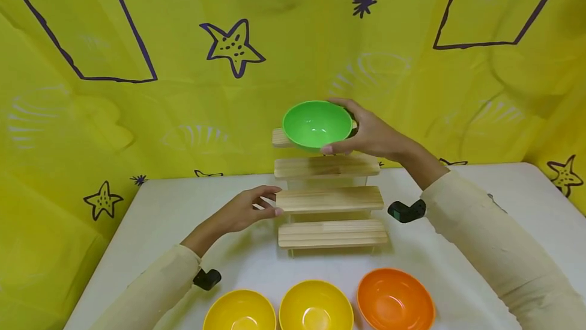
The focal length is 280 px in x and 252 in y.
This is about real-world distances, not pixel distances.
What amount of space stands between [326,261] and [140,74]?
1.666 ft

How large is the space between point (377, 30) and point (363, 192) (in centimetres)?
31.3

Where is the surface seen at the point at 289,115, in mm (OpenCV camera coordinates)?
(-6, -94, 485)

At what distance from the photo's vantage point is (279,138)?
55.2 cm

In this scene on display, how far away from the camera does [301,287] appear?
1.502 feet

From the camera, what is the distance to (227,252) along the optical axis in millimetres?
582

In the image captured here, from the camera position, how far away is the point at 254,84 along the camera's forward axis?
1.692 feet

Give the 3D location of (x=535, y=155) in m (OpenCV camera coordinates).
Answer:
(0.560, -0.025, 0.681)

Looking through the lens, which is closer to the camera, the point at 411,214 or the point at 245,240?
the point at 411,214

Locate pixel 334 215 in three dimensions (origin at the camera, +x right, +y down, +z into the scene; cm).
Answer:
(9.5, 12.9, 65.9)

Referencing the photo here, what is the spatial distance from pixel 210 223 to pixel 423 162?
0.341 metres

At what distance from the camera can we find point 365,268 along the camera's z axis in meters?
0.530

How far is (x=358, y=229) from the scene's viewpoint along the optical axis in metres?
0.532

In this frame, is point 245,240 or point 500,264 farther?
point 245,240

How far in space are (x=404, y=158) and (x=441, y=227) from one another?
0.374ft

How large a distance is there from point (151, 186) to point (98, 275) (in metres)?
0.253

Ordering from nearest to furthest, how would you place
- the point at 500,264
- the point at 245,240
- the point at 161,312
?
the point at 500,264
the point at 161,312
the point at 245,240

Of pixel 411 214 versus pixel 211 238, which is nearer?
pixel 411 214

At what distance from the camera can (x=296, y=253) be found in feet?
1.848

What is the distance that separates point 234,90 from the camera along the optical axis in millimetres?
520

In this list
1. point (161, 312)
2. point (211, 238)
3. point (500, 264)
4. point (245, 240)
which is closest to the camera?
point (500, 264)

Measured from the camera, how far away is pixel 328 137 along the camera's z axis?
48.7 centimetres

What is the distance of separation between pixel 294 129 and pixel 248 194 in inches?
6.06
